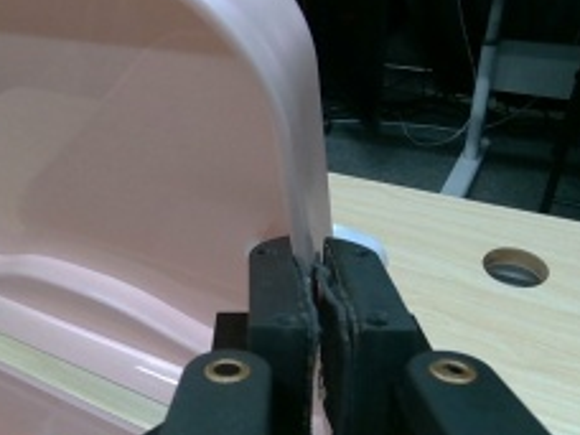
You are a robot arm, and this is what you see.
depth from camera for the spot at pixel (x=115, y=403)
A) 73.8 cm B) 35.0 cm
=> B) 35.0 cm
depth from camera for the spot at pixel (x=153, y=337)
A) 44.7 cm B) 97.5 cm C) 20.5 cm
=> C) 20.5 cm
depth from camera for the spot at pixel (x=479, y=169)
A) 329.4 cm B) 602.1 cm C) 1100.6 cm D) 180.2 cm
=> D) 180.2 cm
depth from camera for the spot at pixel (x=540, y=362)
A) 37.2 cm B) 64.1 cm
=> A) 37.2 cm
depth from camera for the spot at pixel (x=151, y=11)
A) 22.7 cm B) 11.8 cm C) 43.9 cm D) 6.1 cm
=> B) 11.8 cm
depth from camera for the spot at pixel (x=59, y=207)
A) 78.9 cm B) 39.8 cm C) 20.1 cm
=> C) 20.1 cm
